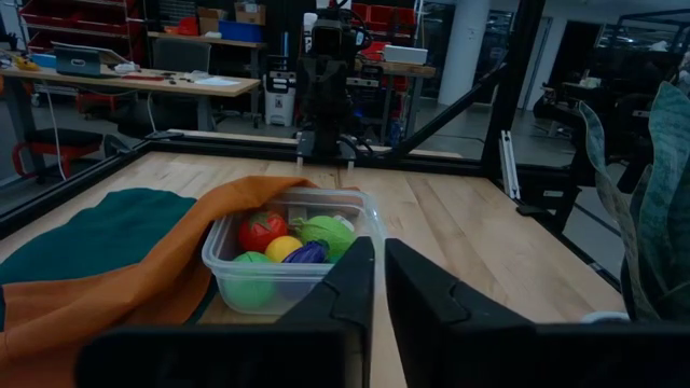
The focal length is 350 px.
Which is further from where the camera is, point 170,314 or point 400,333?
point 170,314

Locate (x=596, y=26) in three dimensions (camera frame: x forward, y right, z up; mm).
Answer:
(4554, 3292, 2257)

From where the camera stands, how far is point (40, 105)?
3523 millimetres

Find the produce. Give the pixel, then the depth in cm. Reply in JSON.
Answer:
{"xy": [283, 248], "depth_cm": 35.8}

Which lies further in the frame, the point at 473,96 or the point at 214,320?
the point at 473,96

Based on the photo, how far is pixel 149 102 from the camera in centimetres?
245.0

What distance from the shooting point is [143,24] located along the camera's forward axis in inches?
148.60

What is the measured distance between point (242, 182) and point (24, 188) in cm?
287.4

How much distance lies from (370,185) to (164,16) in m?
4.777

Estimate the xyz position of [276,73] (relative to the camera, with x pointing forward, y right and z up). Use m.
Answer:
(0.554, -0.112, 0.197)

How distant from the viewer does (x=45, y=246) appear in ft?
1.205

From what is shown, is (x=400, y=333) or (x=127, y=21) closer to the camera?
(x=400, y=333)

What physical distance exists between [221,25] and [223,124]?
1217 mm

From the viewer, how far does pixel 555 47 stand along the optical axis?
4.786 metres

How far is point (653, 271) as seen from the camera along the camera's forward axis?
0.674 ft

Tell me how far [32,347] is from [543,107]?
1.109 metres

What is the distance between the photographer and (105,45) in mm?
3771

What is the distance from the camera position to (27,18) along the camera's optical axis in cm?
358.9
